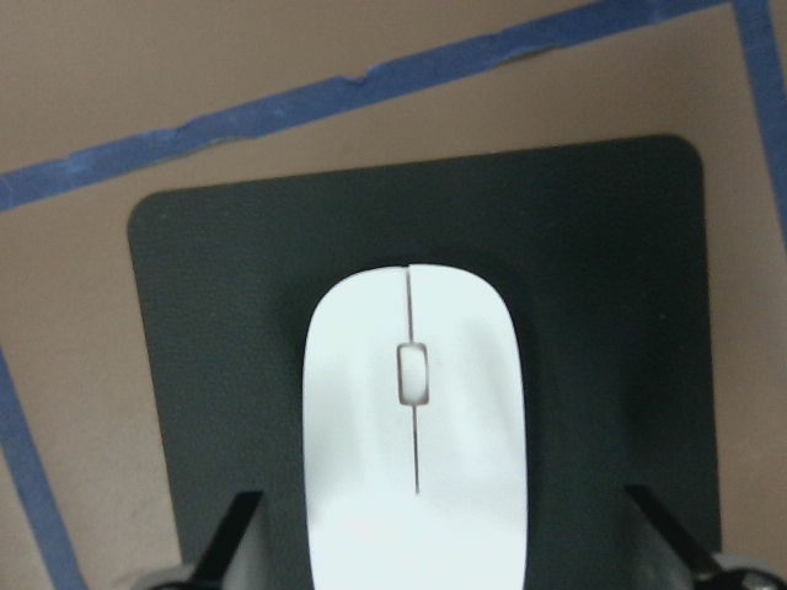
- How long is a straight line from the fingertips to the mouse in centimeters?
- 1.6cm.
